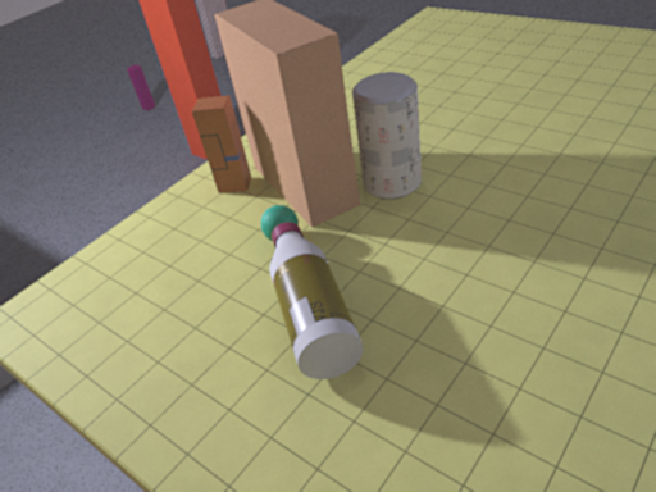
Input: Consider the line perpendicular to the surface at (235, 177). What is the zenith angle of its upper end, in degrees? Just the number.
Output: 90
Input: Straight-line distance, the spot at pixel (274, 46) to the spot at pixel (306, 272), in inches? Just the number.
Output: 7.9
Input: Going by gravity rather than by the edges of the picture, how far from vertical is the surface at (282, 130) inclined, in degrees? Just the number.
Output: 0
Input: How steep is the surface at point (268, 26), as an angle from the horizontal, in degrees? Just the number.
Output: 0
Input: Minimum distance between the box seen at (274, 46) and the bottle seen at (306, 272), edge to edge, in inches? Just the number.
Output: 1.4
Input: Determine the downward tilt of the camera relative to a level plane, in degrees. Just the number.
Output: 40
